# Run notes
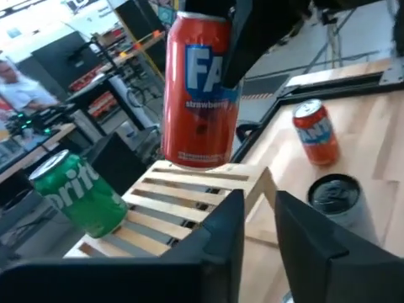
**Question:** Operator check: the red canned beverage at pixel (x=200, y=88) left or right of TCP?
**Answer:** left

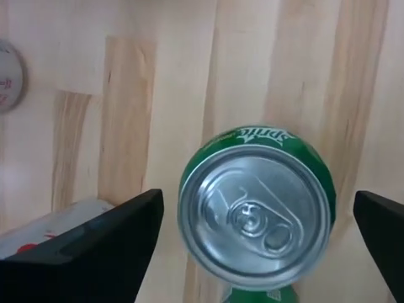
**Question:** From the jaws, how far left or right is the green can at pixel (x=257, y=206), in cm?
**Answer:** left: 0.2 centimetres

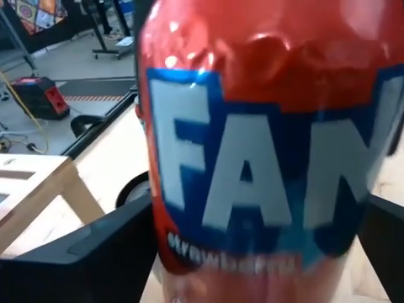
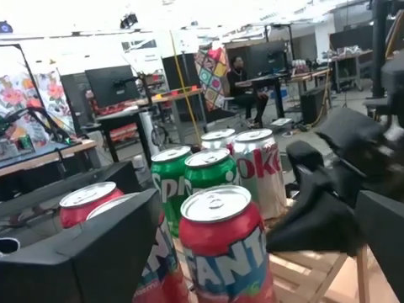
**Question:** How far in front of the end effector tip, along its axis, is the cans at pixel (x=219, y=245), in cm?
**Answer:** 4.3 centimetres

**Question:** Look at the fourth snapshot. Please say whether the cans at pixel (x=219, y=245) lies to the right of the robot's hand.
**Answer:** no

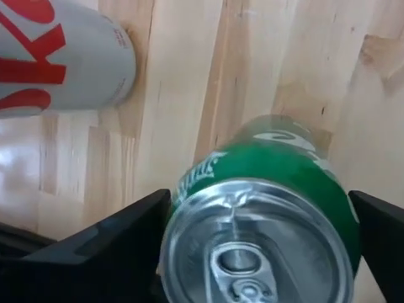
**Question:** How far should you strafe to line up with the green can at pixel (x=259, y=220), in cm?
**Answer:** left: 0.3 centimetres

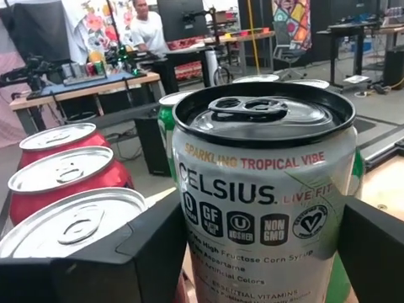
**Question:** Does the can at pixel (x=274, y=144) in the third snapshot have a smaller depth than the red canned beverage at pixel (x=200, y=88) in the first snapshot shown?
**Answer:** yes

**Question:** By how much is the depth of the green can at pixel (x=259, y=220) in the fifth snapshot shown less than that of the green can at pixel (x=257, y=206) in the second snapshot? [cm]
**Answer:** 2.0 centimetres

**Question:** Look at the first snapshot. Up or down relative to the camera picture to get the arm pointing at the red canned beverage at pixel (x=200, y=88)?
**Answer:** up

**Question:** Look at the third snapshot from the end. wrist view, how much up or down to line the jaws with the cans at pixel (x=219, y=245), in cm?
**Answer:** down: 5.6 centimetres

